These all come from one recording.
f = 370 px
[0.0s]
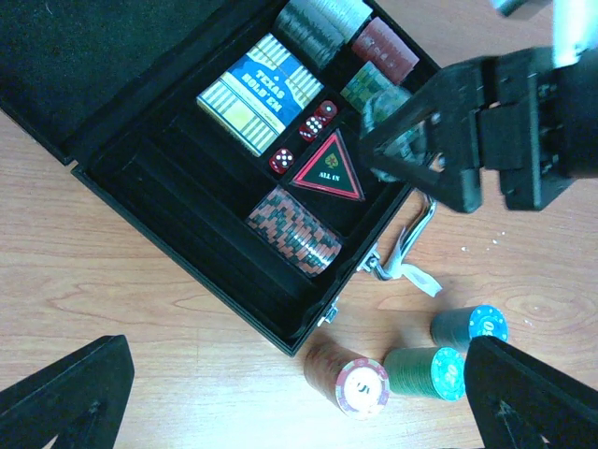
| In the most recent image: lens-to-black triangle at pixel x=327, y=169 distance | 32.5cm. |
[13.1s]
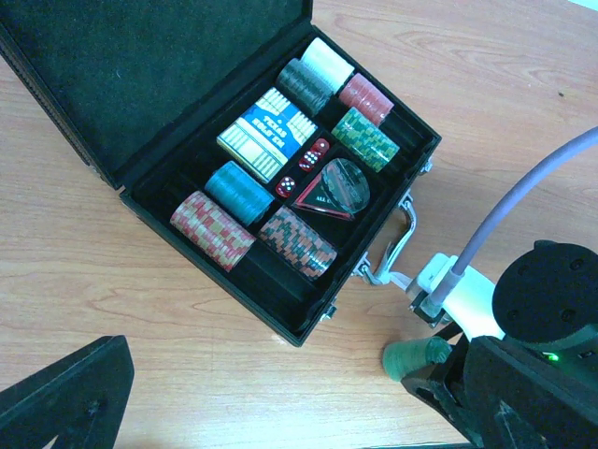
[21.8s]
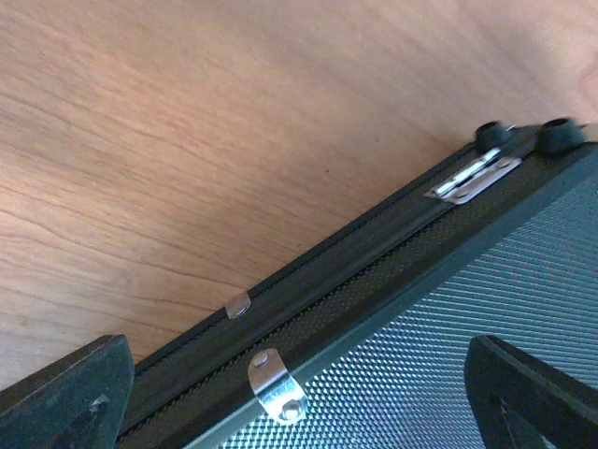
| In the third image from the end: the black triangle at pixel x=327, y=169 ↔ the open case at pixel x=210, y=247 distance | 12.2cm. |
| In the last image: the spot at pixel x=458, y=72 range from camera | 17.3cm. |
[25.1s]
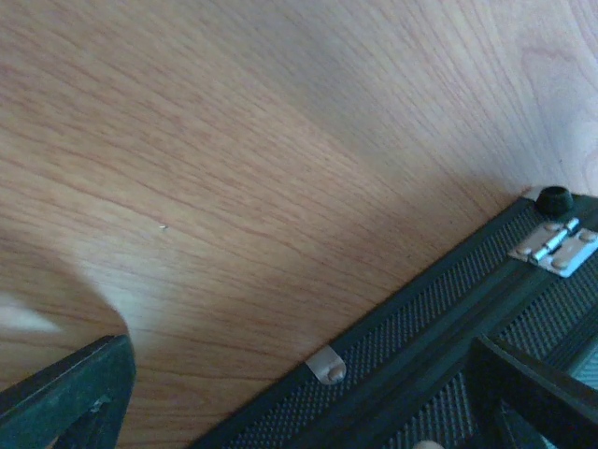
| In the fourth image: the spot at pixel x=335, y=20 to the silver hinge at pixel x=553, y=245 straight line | 11.8cm. |
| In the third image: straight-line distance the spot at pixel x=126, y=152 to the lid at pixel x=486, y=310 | 14.2cm. |
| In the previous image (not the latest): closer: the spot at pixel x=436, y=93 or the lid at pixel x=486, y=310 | The lid at pixel x=486, y=310. |
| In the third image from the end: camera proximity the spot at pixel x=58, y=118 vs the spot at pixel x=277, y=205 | The spot at pixel x=58, y=118. |
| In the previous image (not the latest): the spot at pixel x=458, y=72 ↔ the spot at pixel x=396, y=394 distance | 14.6cm. |
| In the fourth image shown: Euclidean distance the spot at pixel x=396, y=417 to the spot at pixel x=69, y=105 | 11.3cm. |
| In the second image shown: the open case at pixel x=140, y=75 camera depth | 27.2cm. |
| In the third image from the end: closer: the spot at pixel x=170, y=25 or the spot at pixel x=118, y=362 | The spot at pixel x=118, y=362. |
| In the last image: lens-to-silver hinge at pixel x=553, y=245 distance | 14.3cm. |
